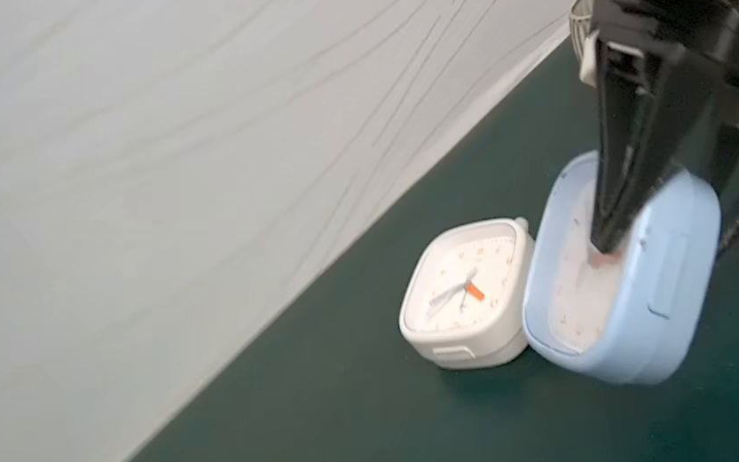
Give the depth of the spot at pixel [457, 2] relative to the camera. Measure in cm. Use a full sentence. The camera is separated from the spot at pixel [457, 2] by 68.6 centimeters.
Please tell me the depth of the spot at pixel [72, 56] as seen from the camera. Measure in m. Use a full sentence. The z-distance from the camera to the spot at pixel [72, 56] is 0.565 meters.
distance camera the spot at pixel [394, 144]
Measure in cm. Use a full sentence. Along the camera's viewing axis, the spot at pixel [394, 144] is 67.1 centimeters out.
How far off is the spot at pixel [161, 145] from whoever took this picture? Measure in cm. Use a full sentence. The spot at pixel [161, 145] lies at roughly 59.2 centimeters from the camera.
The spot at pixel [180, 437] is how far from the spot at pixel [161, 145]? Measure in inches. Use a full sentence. The spot at pixel [180, 437] lies at a distance from the spot at pixel [161, 145] of about 9.2 inches.
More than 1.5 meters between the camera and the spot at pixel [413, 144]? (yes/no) no
